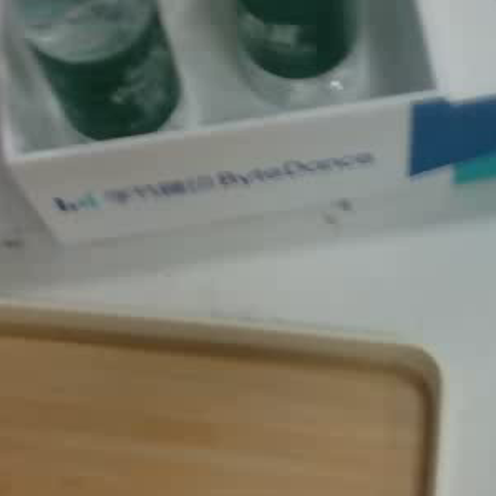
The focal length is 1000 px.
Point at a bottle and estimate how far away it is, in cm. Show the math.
Location: (92, 25)
Endpoints: (39, 63), (163, 26)
Apparent span = √((163 − 39)² + (63 − 26)²) = 129 px
Physical span ≈ 5.4 cm
Distance = focal length × physical span ÷ apparent span = 1000 × 5.4 ÷ 129 = 41.9 cm
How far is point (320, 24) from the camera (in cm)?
44.7
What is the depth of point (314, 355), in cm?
46.9
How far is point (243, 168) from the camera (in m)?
0.454
